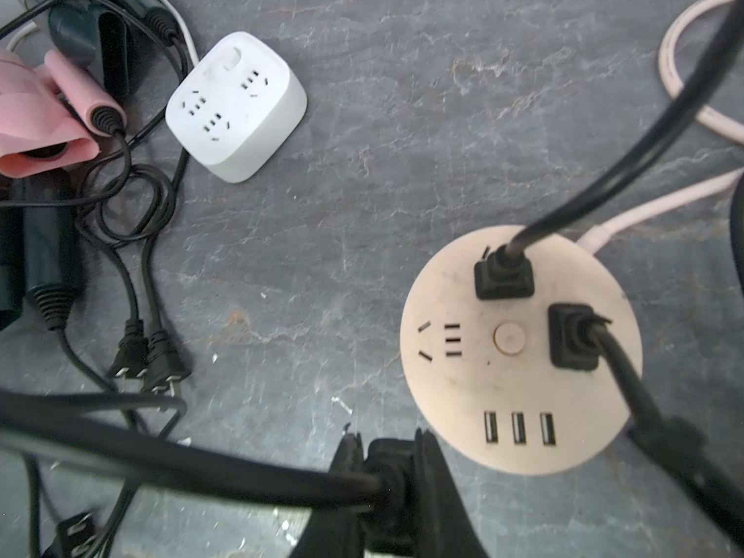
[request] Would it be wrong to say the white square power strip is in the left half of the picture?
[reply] no
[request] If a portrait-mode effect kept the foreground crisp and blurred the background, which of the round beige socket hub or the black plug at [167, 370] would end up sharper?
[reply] the round beige socket hub
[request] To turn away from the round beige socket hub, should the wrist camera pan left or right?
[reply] left
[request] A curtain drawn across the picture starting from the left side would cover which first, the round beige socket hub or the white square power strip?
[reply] the white square power strip
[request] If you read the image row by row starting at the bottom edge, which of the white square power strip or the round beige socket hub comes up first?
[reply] the round beige socket hub
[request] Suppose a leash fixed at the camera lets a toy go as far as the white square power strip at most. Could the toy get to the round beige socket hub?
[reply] yes
